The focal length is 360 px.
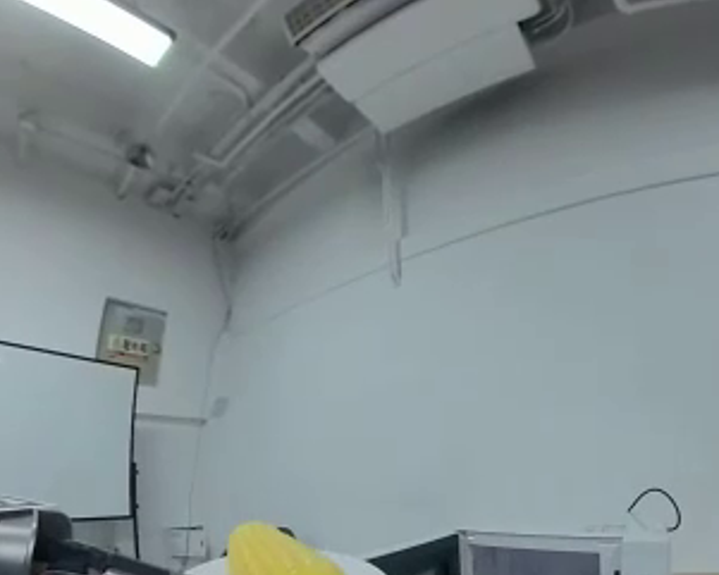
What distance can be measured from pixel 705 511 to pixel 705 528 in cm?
5.2

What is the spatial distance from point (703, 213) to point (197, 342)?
3021mm

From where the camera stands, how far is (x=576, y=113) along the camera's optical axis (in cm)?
142.1

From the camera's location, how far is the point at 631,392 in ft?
2.79

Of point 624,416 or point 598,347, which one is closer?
point 624,416

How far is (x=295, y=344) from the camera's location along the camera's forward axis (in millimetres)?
2145

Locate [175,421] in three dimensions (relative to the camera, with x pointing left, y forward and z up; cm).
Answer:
(131.4, 240.4, -83.2)

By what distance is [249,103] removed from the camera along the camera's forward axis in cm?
221.1

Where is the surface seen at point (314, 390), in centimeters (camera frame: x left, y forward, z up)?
(25.3, 189.4, -52.4)

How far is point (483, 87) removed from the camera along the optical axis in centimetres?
162.3

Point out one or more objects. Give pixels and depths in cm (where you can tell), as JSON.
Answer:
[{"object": "microwave", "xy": [536, 559], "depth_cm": 47.0}, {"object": "corn", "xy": [283, 569]}]

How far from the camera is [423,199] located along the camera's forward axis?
1.84m

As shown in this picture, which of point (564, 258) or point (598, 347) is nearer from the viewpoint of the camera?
point (598, 347)

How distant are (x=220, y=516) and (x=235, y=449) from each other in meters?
0.53

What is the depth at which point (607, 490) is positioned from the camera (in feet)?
2.56

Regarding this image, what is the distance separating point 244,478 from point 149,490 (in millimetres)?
675

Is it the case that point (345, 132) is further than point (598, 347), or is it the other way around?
point (345, 132)

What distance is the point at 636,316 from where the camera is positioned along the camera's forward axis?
93.4 cm
